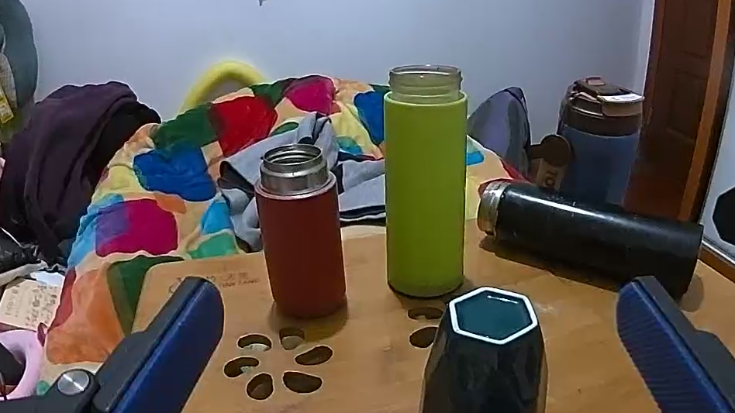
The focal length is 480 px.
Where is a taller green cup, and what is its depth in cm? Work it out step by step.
Location: (427, 108)
Edges: (386, 181), (464, 181)
Size in the image = 464 - 386 = 78 px
Real size ≈ 5.9 cm
Distance from the camera = focal length * real size / size in the image = 480 * 5.9 / 78 = 36.3 cm
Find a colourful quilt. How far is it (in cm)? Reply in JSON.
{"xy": [160, 206], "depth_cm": 71.7}
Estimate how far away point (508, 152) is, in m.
2.07
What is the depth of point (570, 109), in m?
0.43
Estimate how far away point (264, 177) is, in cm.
31.8
